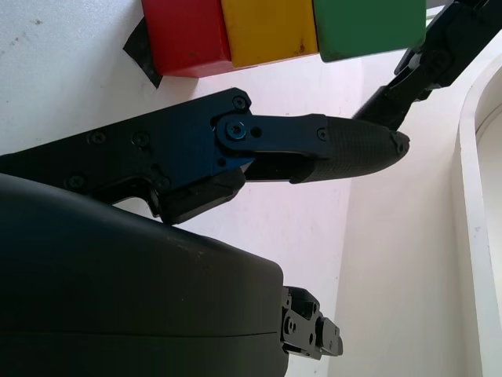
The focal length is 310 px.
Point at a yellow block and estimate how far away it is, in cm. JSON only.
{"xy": [267, 31], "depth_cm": 15.0}
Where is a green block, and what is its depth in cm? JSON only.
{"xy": [359, 27], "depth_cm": 13.9}
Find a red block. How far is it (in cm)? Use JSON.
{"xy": [187, 31], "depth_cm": 16.3}
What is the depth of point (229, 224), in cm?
25.7
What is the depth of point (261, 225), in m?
0.31
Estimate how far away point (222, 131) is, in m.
0.09
